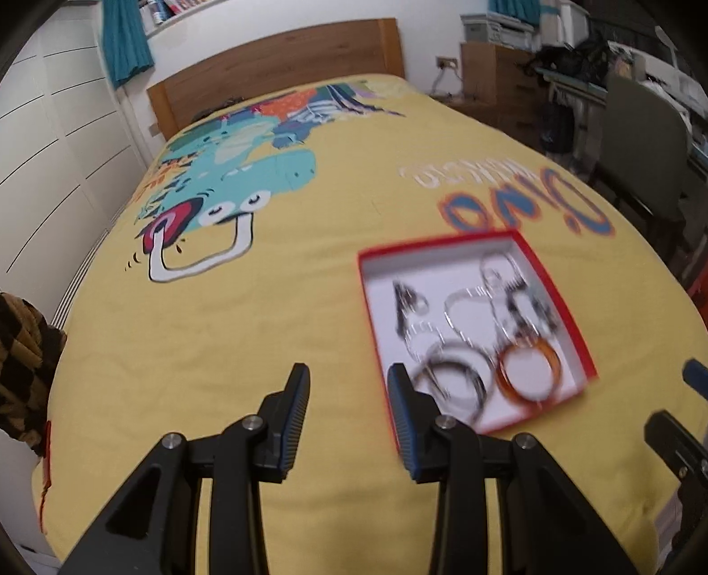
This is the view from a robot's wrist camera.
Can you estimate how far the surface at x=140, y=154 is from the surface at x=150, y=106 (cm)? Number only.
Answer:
35.9
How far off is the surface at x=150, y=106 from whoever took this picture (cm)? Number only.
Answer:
111.8
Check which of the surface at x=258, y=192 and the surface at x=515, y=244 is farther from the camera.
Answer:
surface at x=258, y=192
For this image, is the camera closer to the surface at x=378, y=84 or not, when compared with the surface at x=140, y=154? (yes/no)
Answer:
yes
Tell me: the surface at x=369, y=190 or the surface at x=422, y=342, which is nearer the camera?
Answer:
surface at x=422, y=342
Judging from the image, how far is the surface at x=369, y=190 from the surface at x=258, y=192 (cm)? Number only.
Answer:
23.1
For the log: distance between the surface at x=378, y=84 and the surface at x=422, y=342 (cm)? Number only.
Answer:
131.4
